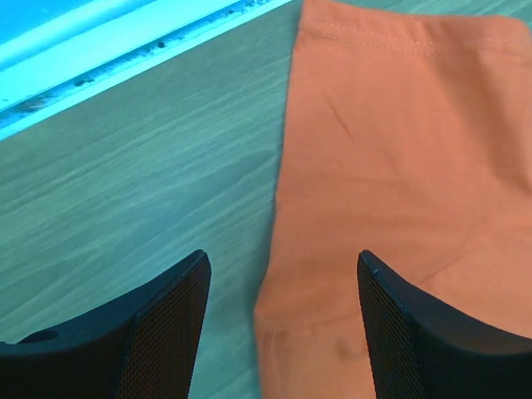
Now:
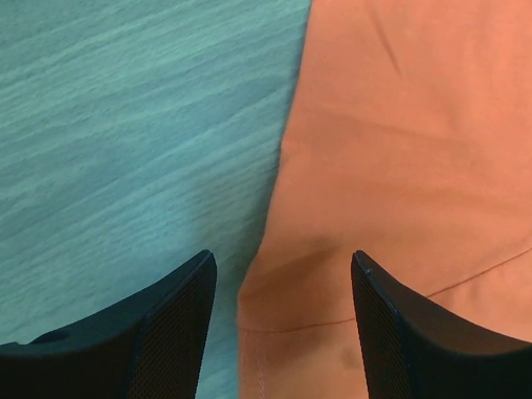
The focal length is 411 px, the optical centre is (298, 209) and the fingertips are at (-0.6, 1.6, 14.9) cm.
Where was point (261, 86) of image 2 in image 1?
[257, 158]
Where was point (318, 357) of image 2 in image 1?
[318, 350]
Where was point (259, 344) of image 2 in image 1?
[273, 344]
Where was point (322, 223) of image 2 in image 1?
[311, 249]
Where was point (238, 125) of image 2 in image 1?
[243, 186]
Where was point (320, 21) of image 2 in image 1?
[294, 110]
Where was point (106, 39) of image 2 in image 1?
[148, 137]
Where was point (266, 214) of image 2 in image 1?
[269, 246]
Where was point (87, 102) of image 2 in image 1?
[136, 180]
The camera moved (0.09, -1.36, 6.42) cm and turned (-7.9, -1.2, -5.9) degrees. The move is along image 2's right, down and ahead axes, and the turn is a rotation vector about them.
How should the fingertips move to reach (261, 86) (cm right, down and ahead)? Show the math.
Match in image 1: (257, 158)
Lens distortion: small
Corrected for the turn = (257, 158) rotated by (7.9, 1.2, 5.9) degrees = (273, 96)
Parallax in x = 273 - 261 = 12 px
Pixels from centre = 273 - 298 = -25 px
Depth = (focal length * move right - pixels from centre * move ahead) / parallax = (411 * 0.09 - (-25) * 6.42) / 12 = (36.99 - (-160.5)) / 12 = 197.49 / 12 = 16.5 cm
Right of the camera = (x - centre x) * depth / focal length = (261 - 298) * 16.5 / 411 = -1.5 cm
Down from the camera = (y - centre y) * depth / focal length = (86 - 209) * 16.5 / 411 = -4.9 cm
Offset = (right, down, depth) - fingertips = (-1.5, -4.9, 16.5) - (-0.6, 1.6, 14.9) = (-0.9, -6.5, 1.6) cm
Would closing now pinch that exact spot? no
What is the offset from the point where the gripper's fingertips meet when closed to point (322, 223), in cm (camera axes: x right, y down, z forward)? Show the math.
Match in image 1: (311, 249)
Lens distortion: small
Corrected for the turn = (311, 249) rotated by (7.9, 1.2, 5.9) degrees = (318, 194)
Parallax in y = 194 - 223 = -29 px
Pixels from centre = 194 - 209 = -15 px
Depth = (focal length * move down - pixels from centre * move ahead) / parallax = (411 * (-1.36) - (-15) * 6.42) / (-29) = (-558.96 - (-96.3)) / (-29) = -462.66 / (-29) = 16.0 cm
Right of the camera = (x - centre x) * depth / focal length = (322 - 298) * 16.0 / 411 = 0.9 cm
Down from the camera = (y - centre y) * depth / focal length = (223 - 209) * 16.0 / 411 = 0.5 cm
Offset = (right, down, depth) - fingertips = (0.9, 0.5, 16.0) - (-0.6, 1.6, 14.9) = (1.5, -1.1, 1.1) cm
Would closing now pinch that exact spot? maybe
